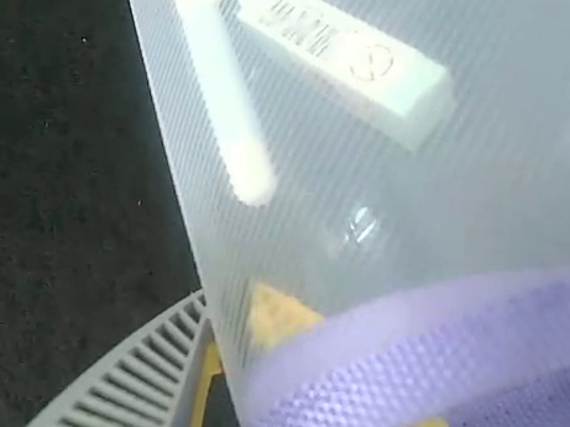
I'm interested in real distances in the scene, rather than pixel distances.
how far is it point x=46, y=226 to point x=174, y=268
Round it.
Just about 6 centimetres.
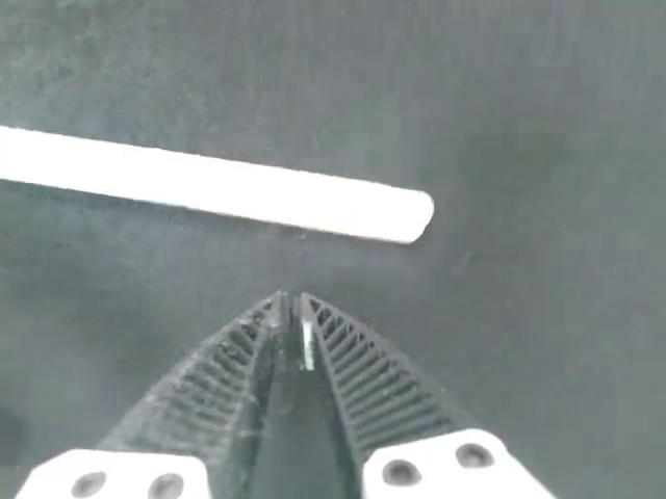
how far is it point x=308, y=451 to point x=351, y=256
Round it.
Just about 6 centimetres.
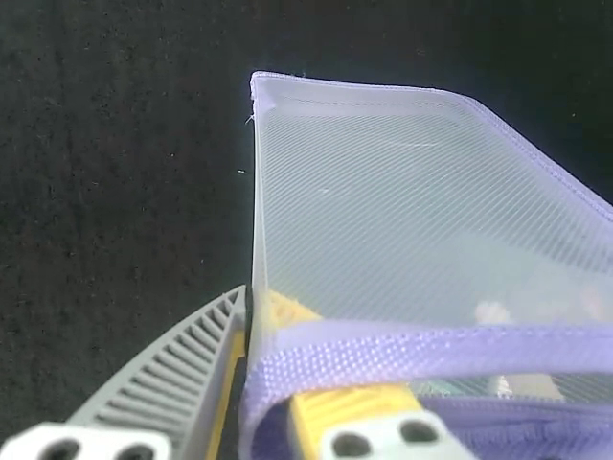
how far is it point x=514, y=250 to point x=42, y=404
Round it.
Just about 29 centimetres.
